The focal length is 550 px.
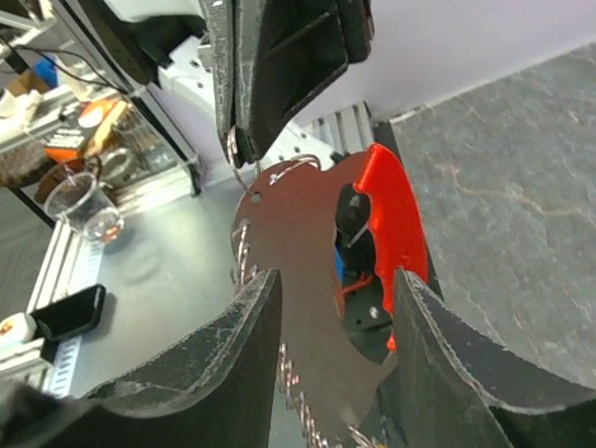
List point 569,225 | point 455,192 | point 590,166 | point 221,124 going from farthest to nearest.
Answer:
1. point 455,192
2. point 590,166
3. point 569,225
4. point 221,124

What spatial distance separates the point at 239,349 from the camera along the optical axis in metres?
0.094

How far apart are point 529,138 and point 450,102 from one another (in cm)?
14.9

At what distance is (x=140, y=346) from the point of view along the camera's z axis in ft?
2.404

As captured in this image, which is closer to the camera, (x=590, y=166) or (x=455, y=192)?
(x=590, y=166)

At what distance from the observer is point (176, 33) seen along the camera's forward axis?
21.49 inches

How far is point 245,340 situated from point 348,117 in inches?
31.14

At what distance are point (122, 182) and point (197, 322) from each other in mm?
402

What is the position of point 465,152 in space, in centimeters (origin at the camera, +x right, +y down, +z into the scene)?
(22.3, -9.5, 70.9)

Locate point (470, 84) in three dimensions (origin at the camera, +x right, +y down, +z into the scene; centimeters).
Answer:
(26.9, -21.6, 82.7)

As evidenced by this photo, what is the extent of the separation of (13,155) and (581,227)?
4.959ft

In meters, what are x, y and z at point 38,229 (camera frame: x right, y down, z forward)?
(-1.199, 0.026, 2.647)

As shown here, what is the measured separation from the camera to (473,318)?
1.822 ft

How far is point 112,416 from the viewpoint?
4.4 cm

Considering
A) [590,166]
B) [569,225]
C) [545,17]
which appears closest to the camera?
[569,225]

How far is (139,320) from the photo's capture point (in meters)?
0.768

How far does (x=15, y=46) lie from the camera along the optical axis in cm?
71.8

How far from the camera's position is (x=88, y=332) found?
2.604ft

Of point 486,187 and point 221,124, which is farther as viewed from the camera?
point 486,187

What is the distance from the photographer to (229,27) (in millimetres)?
183

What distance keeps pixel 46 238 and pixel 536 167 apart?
7.873 ft

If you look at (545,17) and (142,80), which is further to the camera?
(545,17)

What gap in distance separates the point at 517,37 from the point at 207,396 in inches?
33.85
